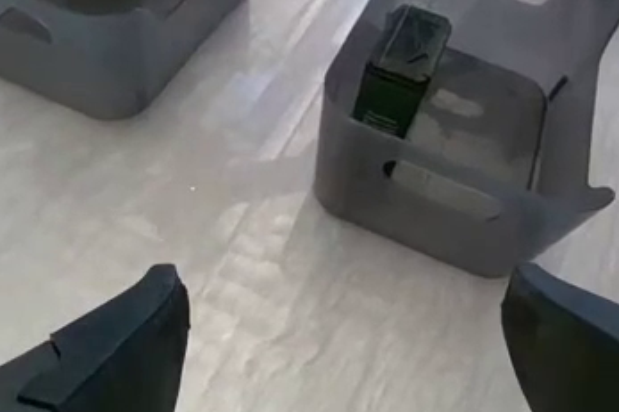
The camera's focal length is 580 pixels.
* **end effector tip to the black-topped jar at <402, 65> distance (cm):** 18.7
